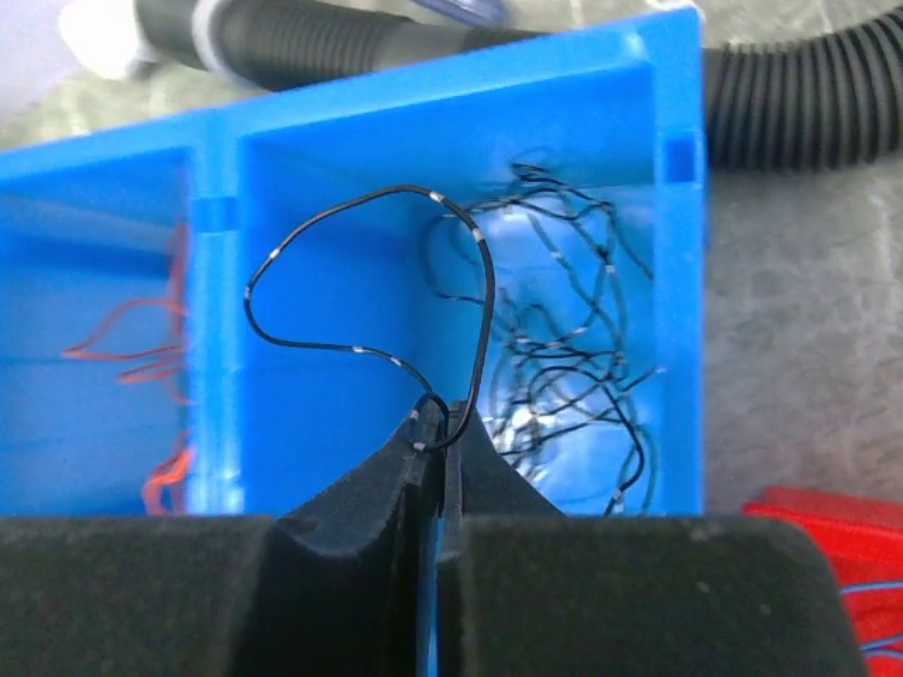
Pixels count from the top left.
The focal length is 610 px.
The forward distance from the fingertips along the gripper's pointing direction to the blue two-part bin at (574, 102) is 8.0 cm.
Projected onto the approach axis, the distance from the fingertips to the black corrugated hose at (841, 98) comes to 10.5 cm.
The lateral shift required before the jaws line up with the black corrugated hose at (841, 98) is 12.7 cm right.
